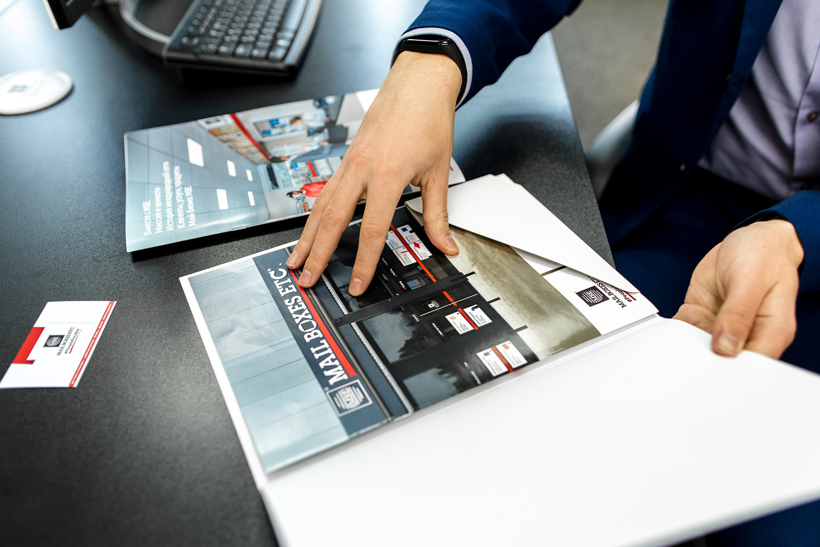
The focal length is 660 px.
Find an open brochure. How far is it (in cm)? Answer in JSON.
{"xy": [391, 328], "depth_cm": 41.7}
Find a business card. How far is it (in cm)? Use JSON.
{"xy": [58, 345], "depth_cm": 43.0}
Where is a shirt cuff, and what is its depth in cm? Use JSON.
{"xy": [458, 45], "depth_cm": 53.5}
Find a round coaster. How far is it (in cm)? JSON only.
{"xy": [25, 91], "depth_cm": 65.4}
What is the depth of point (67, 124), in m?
0.623
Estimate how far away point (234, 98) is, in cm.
65.7
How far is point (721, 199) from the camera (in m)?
0.703
